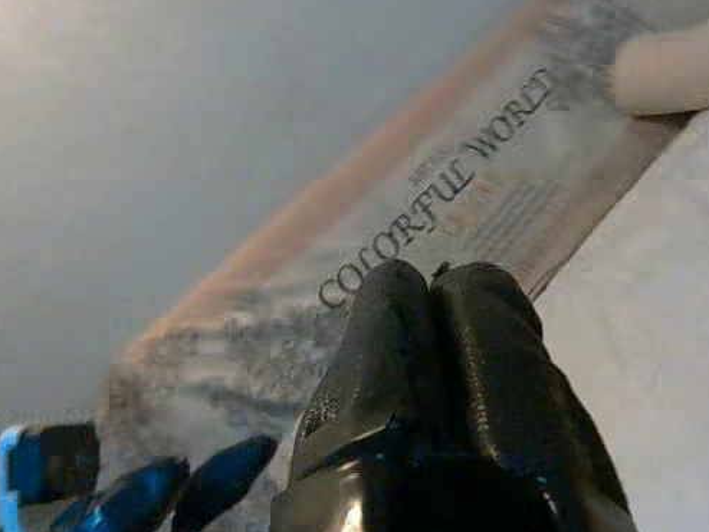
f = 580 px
- farther of the surface at (505, 213) and the surface at (180, 519): the surface at (505, 213)
- farther of the surface at (560, 207) and the surface at (568, 410): the surface at (560, 207)
- viewer distance to the surface at (177, 413): 108.6 centimeters
